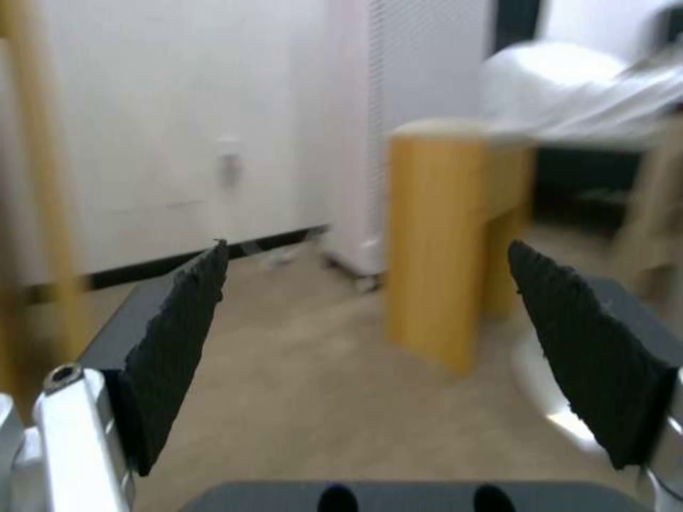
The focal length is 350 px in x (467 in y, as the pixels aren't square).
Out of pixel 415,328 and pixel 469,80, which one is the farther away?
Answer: pixel 469,80
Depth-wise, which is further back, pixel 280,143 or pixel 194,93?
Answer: pixel 280,143
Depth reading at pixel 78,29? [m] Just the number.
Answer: 1.07
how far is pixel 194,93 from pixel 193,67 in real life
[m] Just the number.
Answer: 0.07
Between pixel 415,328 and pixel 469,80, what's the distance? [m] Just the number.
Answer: 0.77
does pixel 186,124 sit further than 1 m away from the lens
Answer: Yes
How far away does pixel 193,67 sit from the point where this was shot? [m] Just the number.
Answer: 1.28
